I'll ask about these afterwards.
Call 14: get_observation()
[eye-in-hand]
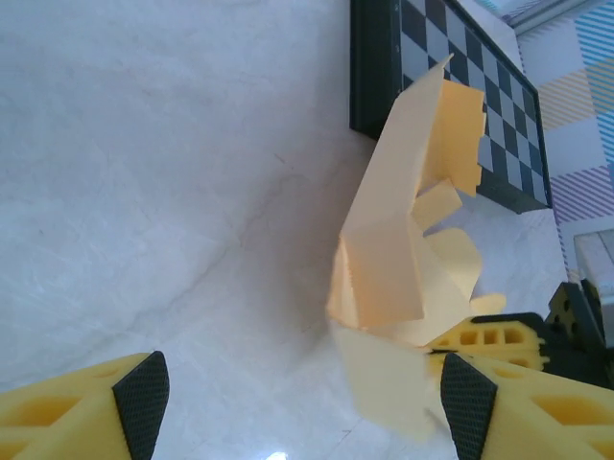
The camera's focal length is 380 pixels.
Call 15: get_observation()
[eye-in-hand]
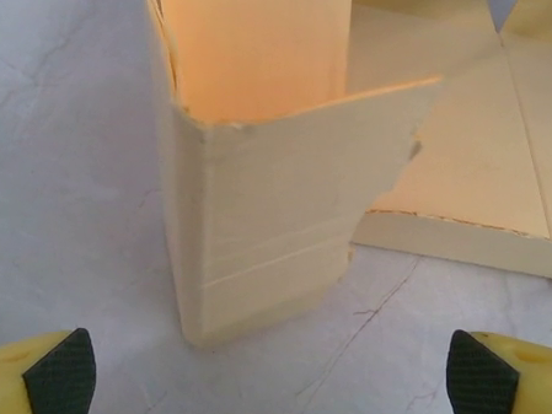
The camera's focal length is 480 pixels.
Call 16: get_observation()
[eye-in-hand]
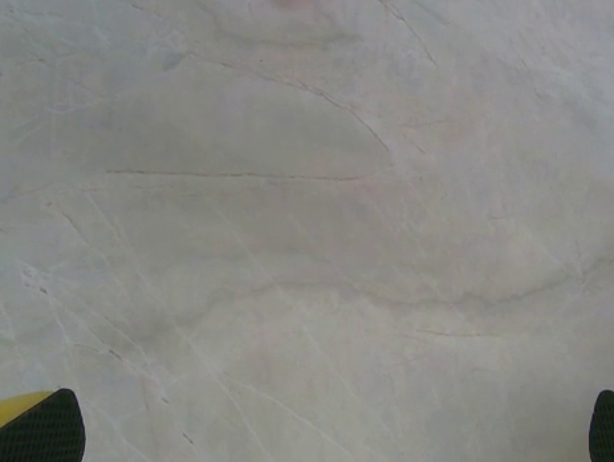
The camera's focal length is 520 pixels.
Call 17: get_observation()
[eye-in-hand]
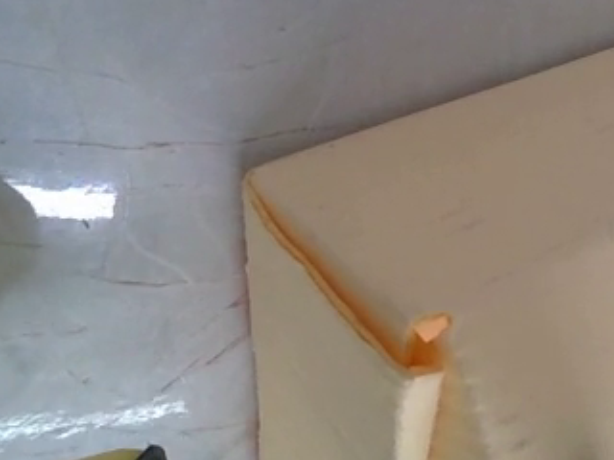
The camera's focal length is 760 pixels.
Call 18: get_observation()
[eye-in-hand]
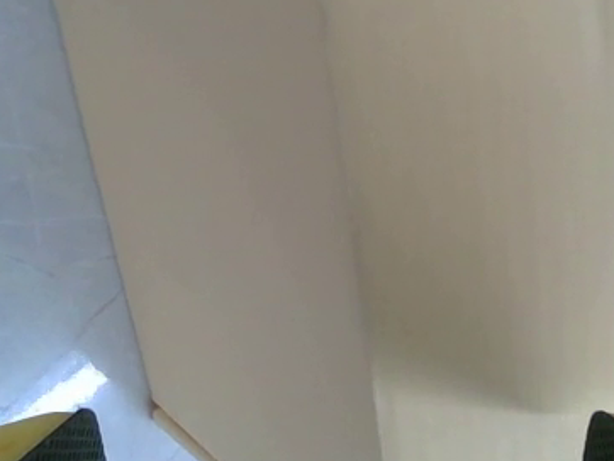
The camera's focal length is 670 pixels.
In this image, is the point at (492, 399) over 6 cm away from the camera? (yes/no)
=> Yes
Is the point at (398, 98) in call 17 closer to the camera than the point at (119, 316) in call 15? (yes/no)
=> Yes
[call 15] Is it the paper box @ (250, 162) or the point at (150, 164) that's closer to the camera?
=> The paper box @ (250, 162)
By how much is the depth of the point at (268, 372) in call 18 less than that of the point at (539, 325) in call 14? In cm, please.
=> 8.3 cm
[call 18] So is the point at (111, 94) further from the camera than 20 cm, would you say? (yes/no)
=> No
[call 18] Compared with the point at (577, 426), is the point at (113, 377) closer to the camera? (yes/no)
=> No
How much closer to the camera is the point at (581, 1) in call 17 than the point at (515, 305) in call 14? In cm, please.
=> 34.6 cm
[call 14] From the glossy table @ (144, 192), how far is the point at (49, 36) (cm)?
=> 8.2 cm
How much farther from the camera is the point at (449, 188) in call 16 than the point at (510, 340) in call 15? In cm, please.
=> 15.3 cm
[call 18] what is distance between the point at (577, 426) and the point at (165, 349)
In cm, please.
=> 9.8 cm
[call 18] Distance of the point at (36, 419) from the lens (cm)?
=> 8.9 cm
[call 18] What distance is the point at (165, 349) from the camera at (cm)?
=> 17.0 cm
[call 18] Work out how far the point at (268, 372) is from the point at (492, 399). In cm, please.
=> 4.1 cm
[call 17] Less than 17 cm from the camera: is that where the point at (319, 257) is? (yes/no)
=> Yes
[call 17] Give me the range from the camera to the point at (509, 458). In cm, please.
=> 8.7 cm
